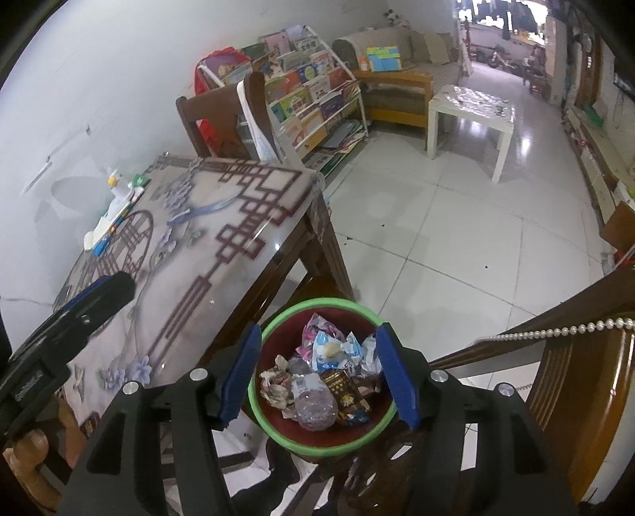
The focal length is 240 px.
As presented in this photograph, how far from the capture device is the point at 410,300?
1034 millimetres

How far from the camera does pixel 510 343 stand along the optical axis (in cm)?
16.3

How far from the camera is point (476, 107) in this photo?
1.02 metres

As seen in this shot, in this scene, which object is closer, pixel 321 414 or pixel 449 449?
pixel 449 449

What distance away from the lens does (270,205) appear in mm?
429

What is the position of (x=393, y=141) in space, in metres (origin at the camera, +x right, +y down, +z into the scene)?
(0.589, -0.976, 1.644)

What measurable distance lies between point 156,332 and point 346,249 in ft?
3.34

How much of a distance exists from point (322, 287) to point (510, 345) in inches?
21.75

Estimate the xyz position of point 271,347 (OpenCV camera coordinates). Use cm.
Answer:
(-8.1, 14.0, 40.8)

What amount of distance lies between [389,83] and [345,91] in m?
0.33

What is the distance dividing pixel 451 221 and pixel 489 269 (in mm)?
346

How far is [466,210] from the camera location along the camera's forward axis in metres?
1.19

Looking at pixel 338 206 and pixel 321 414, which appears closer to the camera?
pixel 321 414

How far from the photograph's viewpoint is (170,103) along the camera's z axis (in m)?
0.79

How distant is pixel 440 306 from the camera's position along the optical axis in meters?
0.98

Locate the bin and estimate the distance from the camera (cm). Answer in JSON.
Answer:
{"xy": [278, 429], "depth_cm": 30.5}

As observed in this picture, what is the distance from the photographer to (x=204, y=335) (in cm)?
35.0

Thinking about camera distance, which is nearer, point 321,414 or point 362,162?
point 321,414
